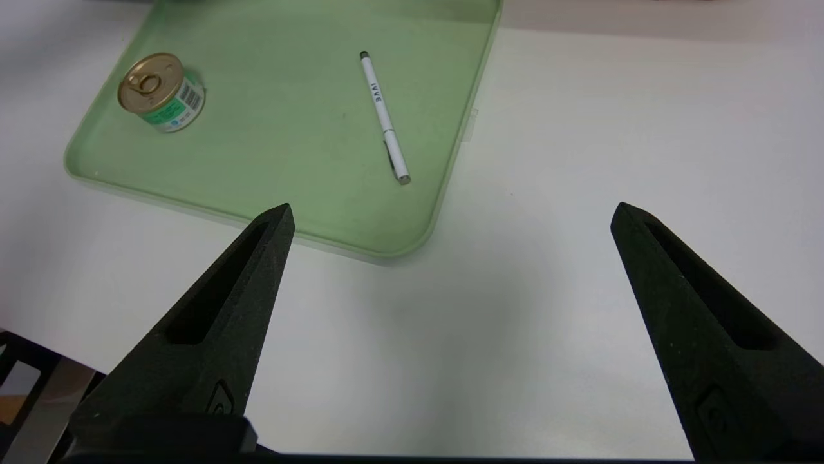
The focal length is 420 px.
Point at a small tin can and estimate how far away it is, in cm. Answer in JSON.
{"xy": [161, 94], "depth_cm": 36.6}
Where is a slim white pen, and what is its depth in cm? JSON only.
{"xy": [390, 139], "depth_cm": 32.8}
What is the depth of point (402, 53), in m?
0.365
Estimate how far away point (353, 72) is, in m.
0.370
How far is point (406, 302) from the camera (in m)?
0.293
